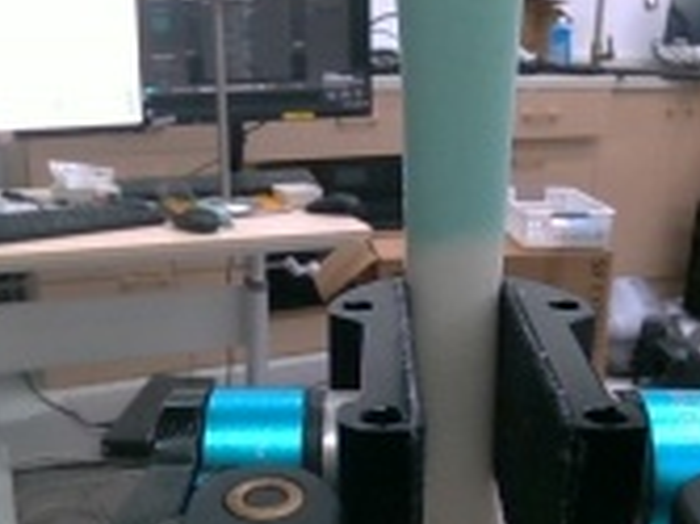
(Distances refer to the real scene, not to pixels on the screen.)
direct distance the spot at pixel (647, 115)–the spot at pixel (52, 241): 2.19 m
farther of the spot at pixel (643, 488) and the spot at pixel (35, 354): The spot at pixel (35, 354)
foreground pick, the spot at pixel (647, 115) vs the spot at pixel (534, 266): The spot at pixel (534, 266)
